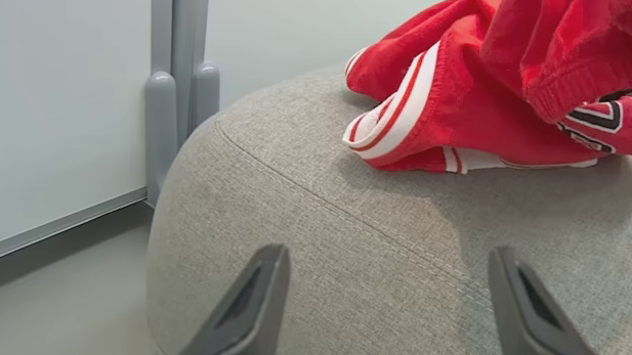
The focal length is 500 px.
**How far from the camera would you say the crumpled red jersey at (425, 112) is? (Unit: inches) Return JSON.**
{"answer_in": 11}

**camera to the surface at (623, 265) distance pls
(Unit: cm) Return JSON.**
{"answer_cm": 27}

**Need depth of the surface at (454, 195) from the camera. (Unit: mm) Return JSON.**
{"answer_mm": 307}

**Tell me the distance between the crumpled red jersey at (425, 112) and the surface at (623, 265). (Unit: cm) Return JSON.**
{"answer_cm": 15}

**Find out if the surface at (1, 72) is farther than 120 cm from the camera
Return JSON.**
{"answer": false}

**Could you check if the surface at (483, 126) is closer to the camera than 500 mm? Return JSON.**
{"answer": true}

